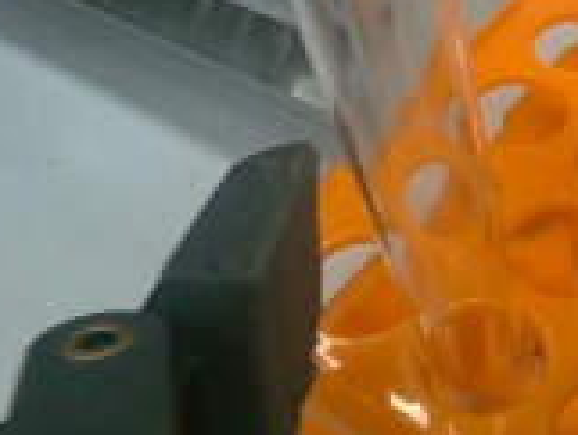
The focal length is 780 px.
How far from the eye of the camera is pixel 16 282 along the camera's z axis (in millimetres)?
204

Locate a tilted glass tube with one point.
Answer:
(393, 84)

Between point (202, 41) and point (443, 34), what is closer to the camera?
point (443, 34)

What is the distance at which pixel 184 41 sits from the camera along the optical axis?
23.1cm

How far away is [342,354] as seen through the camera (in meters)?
0.114

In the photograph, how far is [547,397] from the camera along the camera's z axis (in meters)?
0.102

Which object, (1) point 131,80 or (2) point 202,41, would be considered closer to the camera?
(2) point 202,41

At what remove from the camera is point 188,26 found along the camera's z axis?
0.748 ft

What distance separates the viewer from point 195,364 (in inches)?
2.91

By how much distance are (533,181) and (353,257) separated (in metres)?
0.032

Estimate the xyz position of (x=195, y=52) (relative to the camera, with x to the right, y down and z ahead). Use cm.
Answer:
(-2.5, -4.7, 22.8)

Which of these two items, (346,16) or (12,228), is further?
(12,228)

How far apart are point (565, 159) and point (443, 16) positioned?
0.221ft

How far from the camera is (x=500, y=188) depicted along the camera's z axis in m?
0.126

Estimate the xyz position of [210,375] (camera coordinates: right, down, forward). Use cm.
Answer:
(-0.7, 1.4, 7.4)

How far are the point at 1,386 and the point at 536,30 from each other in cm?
13.8

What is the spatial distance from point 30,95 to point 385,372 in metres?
0.178

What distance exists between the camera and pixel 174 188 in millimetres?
214
